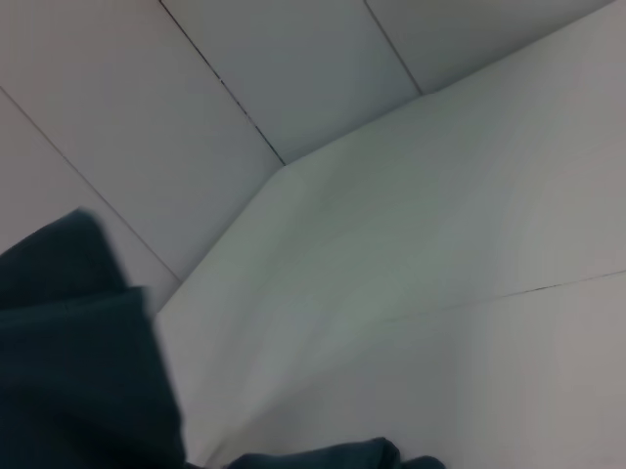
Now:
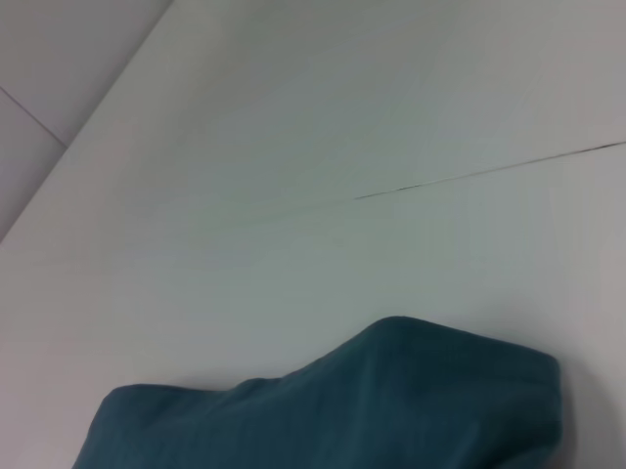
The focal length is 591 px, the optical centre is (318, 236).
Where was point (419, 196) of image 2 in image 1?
[420, 321]
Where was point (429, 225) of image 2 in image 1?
[423, 340]
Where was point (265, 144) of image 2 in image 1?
[324, 282]
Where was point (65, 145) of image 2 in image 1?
[180, 281]
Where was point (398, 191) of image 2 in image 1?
[407, 316]
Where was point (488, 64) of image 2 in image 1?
[480, 229]
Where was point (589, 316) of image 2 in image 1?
[506, 400]
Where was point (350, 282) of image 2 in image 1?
[366, 381]
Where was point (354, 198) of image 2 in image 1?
[378, 322]
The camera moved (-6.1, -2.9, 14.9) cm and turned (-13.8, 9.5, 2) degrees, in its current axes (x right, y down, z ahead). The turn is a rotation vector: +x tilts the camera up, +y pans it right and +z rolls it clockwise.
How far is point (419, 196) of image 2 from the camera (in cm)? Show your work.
Match in image 1: (420, 321)
Lens distortion: small
Without the rotation = (420, 321) rotated by (13.8, -9.5, -2) degrees = (321, 176)
Parallax in x = 321 − 419 = -98 px
Pixels from centre = 321 − 318 = 3 px
Depth = (focal length × move right − pixels from centre × move ahead) / parallax = (591 × (-6.1) − 3 × 14.9) / (-98) = (-3605.1 − 44.7) / (-98) = -3649.8 / (-98) = 37.2 cm
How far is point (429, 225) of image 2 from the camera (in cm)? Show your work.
Match in image 1: (423, 340)
Lens distortion: small
Without the rotation = (423, 340) rotated by (13.8, -9.5, -2) degrees = (324, 194)
Parallax in x = 324 − 429 = -105 px
Pixels from centre = 324 − 318 = 6 px
Depth = (focal length × move right − pixels from centre × move ahead) / parallax = (591 × (-6.1) − 6 × 14.9) / (-105) = (-3605.1 − 89.4) / (-105) = -3694.5 / (-105) = 35.2 cm
